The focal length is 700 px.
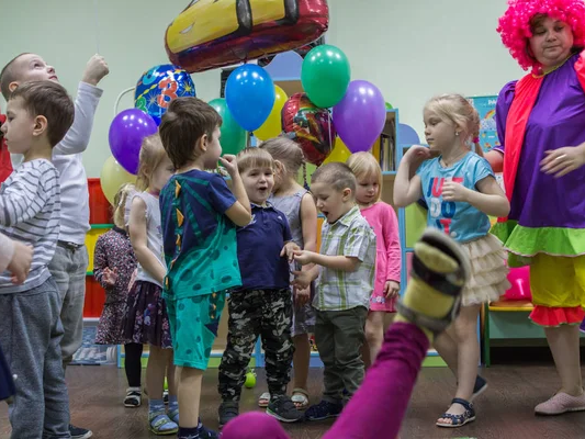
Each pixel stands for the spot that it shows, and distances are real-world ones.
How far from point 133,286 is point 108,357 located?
85.7 inches

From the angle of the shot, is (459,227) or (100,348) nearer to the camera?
(459,227)

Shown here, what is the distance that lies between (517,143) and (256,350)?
2.34 m

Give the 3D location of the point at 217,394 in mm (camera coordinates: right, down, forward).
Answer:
(-358, 839, 3352)

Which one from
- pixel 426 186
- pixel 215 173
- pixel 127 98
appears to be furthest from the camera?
pixel 127 98

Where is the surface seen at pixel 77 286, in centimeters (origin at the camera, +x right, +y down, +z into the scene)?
(-72, 23, 235)

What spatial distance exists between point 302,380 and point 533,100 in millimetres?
1506

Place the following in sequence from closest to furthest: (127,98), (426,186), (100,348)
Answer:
1. (426,186)
2. (100,348)
3. (127,98)

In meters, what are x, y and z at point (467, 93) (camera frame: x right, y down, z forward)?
(1.38, -0.99, 5.50)

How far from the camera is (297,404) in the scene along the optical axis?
294 centimetres

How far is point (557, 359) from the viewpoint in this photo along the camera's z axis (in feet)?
8.53

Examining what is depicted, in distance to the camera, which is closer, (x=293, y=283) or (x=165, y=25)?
(x=293, y=283)

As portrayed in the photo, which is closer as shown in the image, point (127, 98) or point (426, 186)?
point (426, 186)

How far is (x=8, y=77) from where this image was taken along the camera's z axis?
96.9 inches

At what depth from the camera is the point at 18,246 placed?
1252mm

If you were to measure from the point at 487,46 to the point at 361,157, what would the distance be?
2.94 metres

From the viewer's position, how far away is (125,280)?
3580 millimetres

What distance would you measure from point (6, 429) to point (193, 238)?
114 cm

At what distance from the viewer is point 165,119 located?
223 centimetres

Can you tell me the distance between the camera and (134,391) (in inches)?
126

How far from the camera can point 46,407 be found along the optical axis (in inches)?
82.6

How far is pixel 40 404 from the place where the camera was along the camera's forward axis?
1.83 meters

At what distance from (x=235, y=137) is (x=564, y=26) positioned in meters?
1.86
